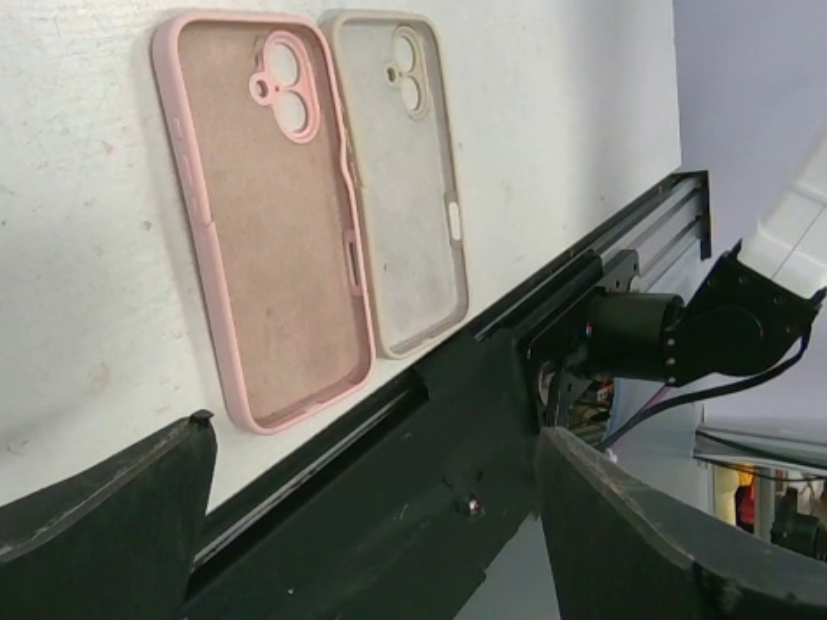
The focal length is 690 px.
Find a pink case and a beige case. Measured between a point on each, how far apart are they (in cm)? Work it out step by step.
Pink case: at (273, 211), depth ~ 26.9 cm
Beige case: at (402, 176), depth ~ 33.0 cm
Difference in the image plane ~ 5.9 cm
Depth difference = 33.0 - 26.9 = 6.1 cm
Straight-line distance = sqrt(difference in the image plane**2 + depth difference**2) = sqrt(5.9**2 + 6.1**2) = 8.5 cm
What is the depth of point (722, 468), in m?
0.87
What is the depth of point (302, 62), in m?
0.27
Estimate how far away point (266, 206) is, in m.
0.27
